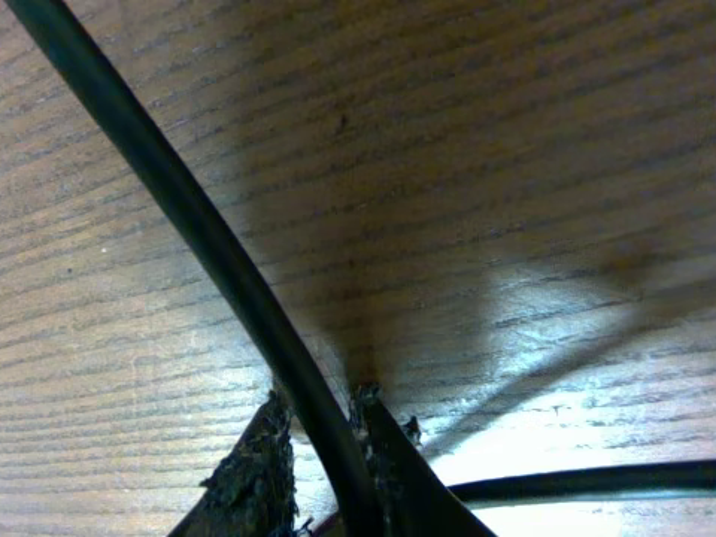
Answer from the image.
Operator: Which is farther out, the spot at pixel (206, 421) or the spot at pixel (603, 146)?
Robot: The spot at pixel (206, 421).
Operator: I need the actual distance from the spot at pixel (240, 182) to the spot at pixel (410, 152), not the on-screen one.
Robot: 2.8 centimeters.
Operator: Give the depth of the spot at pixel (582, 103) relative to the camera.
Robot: 6.8 centimeters.
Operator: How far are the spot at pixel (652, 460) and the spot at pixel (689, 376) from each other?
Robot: 1.9 centimeters.
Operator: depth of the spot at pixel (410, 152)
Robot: 7.4 centimeters.
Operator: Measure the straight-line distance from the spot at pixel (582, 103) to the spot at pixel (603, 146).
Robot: 0.7 centimeters.
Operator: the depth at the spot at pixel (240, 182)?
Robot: 7.9 centimeters.
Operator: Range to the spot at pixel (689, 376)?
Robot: 8.4 centimeters.
